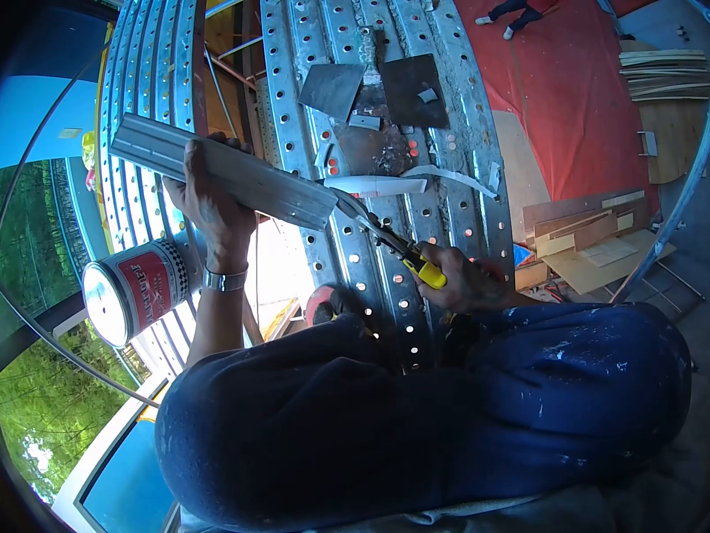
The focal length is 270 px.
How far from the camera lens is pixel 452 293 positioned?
302 millimetres

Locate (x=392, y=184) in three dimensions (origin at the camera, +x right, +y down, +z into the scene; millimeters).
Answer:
(56, -126, 405)

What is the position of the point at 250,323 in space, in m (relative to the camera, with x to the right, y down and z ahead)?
(-0.233, 0.124, 0.562)

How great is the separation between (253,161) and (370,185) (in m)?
0.20

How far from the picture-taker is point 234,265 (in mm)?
258

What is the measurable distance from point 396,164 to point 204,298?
345 millimetres

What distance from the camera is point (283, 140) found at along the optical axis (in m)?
0.43

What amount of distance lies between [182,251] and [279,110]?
1.144 feet

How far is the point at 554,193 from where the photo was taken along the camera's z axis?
2667 millimetres

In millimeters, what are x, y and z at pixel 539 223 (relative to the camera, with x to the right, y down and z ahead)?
(2293, -541, 2814)

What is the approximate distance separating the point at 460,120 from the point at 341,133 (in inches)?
8.16

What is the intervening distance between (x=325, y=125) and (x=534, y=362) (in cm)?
44.3

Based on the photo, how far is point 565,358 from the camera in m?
0.14

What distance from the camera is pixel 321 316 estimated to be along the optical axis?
0.48 m

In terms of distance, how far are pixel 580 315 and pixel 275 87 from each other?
0.56m

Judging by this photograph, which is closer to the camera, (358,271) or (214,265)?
(214,265)

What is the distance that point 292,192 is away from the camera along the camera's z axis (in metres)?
0.26

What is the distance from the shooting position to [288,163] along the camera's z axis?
1.458ft

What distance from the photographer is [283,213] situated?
0.883 feet
